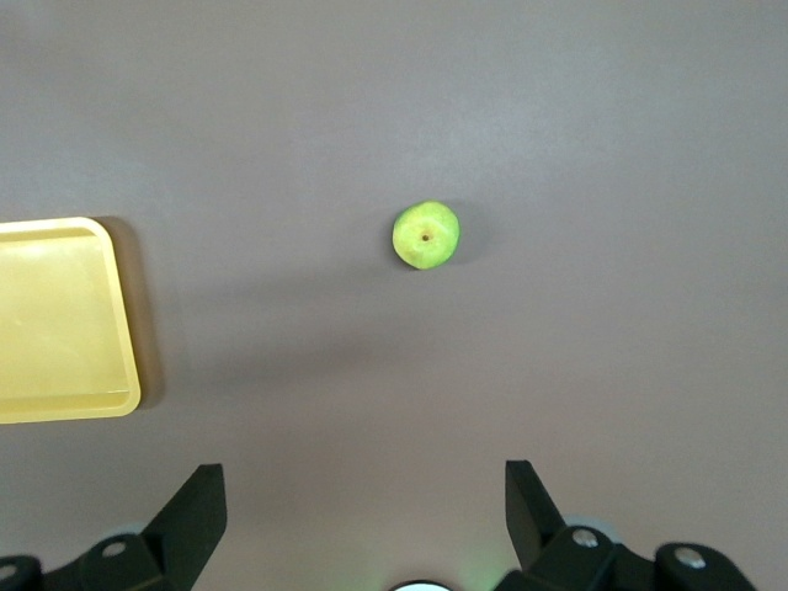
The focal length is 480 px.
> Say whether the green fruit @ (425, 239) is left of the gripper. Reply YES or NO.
NO
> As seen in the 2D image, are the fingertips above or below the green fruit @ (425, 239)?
below
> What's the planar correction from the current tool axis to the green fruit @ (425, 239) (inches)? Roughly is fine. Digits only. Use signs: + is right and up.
[2, 3]
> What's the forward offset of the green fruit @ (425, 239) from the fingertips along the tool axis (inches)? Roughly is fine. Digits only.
15
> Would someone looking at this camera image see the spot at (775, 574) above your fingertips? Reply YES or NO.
NO
